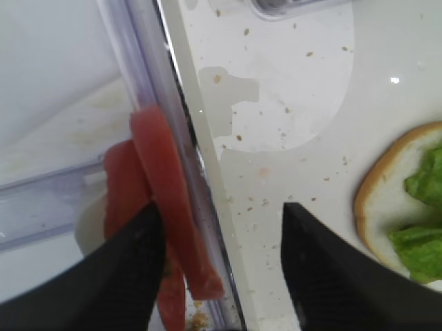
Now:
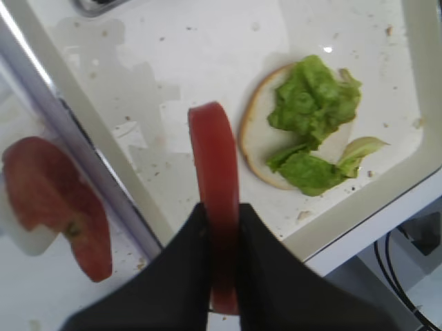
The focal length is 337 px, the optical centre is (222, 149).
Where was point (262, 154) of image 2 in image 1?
[382, 221]
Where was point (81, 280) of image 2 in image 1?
hidden
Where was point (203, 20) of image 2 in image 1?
[368, 44]
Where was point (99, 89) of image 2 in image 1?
[219, 98]
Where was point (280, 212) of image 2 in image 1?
hidden
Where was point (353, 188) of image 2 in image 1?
out of view
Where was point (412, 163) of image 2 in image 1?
out of view
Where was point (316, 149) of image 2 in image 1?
out of view
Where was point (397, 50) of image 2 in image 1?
out of view
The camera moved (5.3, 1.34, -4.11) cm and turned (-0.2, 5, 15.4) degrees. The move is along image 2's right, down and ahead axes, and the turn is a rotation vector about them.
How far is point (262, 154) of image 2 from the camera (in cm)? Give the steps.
Same point in image 1: (382, 221)
Lens distortion: small
Corrected for the turn = (382, 221) rotated by (0.2, -5, -15.4) degrees = (360, 178)
Parallax in x = 360 - 262 = 98 px
Pixels from centre = 360 - 222 = 138 px
Depth = (focal length * move right - pixels from centre * move ahead) / parallax = (337 * 5.3 - 138 * (-4.11)) / 98 = (1786.1 - (-567.18)) / 98 = 2353.28 / 98 = 24.0 cm
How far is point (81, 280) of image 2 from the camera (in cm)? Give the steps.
Same point in image 1: hidden, so can't triangulate
Depth by eye: about 24.4 cm
